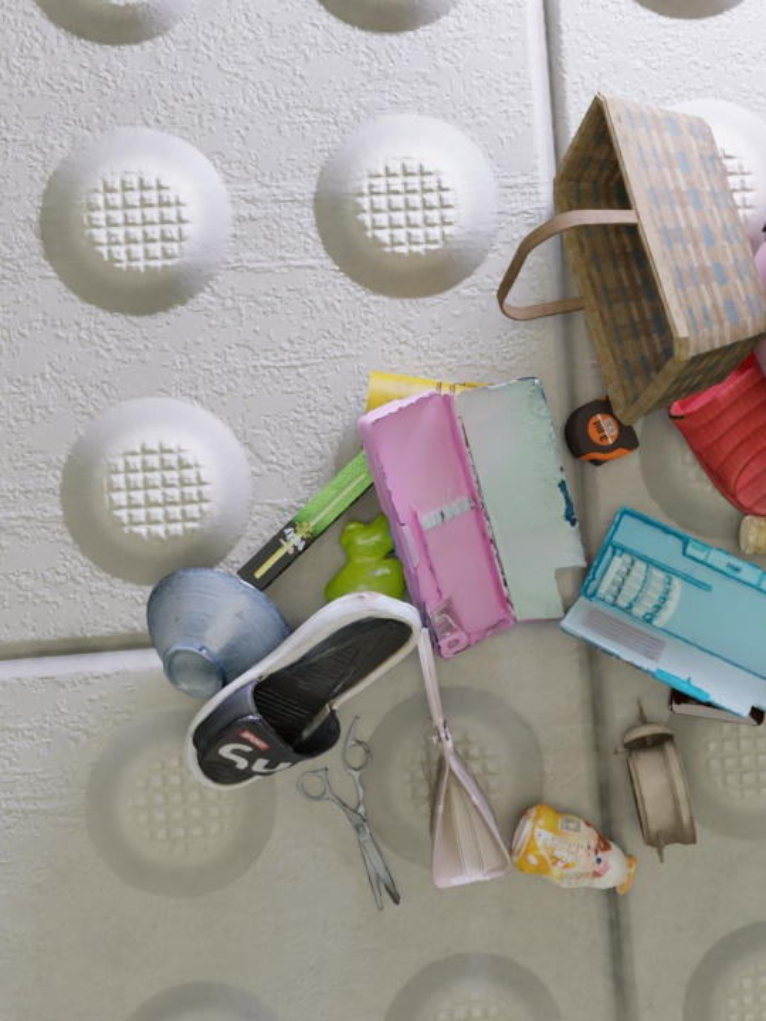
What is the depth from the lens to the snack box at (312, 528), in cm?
112.6
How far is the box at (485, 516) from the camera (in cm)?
111.3
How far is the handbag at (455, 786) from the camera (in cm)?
109.0
